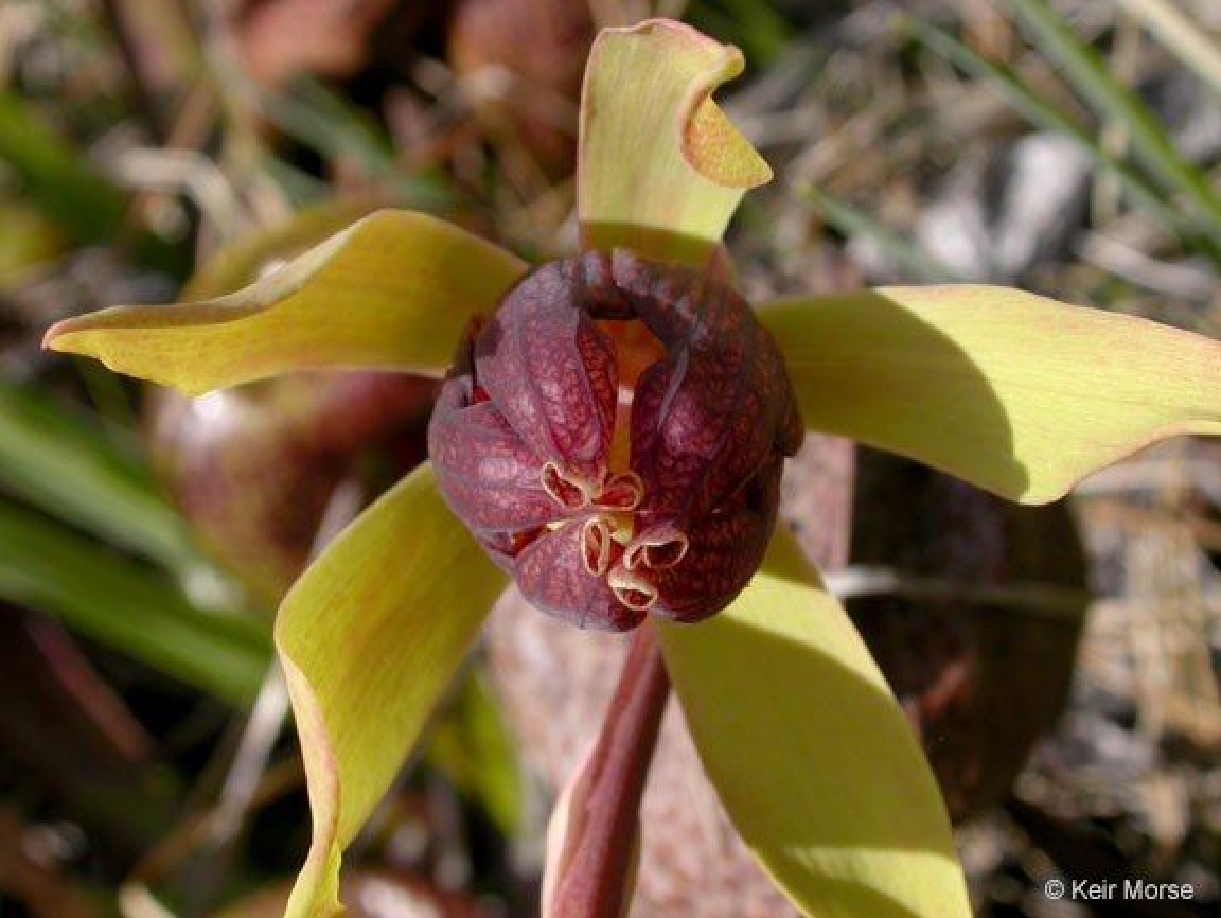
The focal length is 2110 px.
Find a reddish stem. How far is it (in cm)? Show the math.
Position in the image: (613, 791)
Edge pixels: (579, 916), (651, 624)
Span in pixels = √((651 - 579)² + (916 - 624)²) = 301 px
True span ≈ 2.3 cm
Distance from the camera = focal length × true span / span in pixels = 2110 × 2.3 / 301 = 16.1 cm
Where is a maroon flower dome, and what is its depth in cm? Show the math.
Position in the image: (615, 437)
Edge pixels: (569, 259), (662, 615)
Span in pixels = √((662 - 569)² + (615 - 259)²) = 368 px
True span ≈ 2.7 cm
Distance from the camera = focal length × true span / span in pixels = 2110 × 2.7 / 368 = 15.5 cm
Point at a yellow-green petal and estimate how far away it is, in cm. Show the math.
Position in the image: (312, 312)
Edge pixels: (49, 346), (524, 266)
Span in pixels = √((524 - 49)² + (346 - 266)²) = 482 px
True span ≈ 3.6 cm
Distance from the camera = focal length × true span / span in pixels = 2110 × 3.6 / 482 = 15.8 cm
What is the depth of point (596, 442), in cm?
15.0
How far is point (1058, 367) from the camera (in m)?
0.154
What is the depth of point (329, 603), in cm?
15.9
